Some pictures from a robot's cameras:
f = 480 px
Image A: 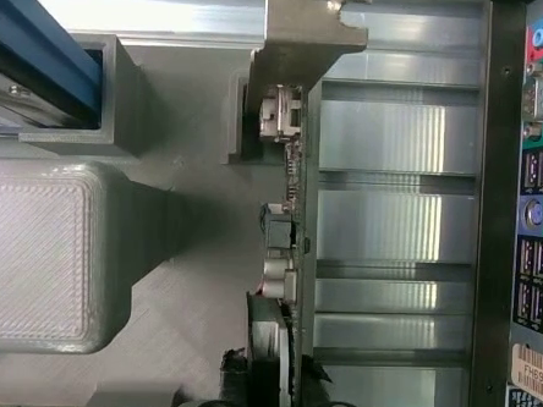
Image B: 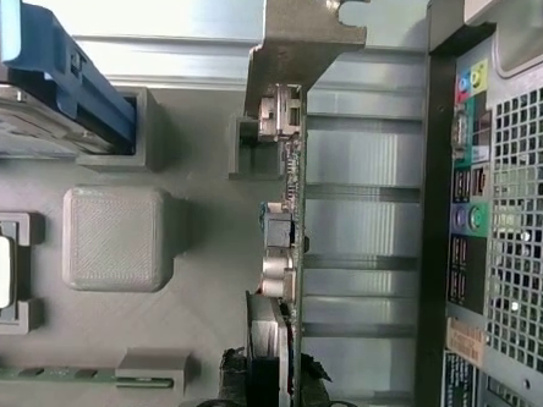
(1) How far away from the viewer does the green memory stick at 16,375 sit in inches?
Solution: Roughly 9.5 inches from the viewpoint.
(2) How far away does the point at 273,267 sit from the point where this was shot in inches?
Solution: I'd say 5.7 inches.
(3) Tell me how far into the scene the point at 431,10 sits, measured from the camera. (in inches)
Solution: About 10.6 inches.
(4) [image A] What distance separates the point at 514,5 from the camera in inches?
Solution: The point at 514,5 sits about 8.0 inches away.
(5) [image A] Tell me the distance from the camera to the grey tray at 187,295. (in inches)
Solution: About 8.1 inches from the camera.
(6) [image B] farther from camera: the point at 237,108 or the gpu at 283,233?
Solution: My answer is the point at 237,108.
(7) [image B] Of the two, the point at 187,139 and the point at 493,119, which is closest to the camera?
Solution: The point at 493,119 is nearer the lens.
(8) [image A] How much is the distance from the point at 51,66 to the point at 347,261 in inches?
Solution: About 5.7 inches, straight-line.
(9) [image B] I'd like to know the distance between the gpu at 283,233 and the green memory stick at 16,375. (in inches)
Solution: Somewhere around 7.3 inches.
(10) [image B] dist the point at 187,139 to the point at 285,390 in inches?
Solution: Around 6.8 inches.
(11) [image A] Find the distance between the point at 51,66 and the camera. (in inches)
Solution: I'd estimate 5.0 inches.
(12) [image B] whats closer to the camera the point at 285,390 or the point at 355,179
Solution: Should be the point at 285,390.
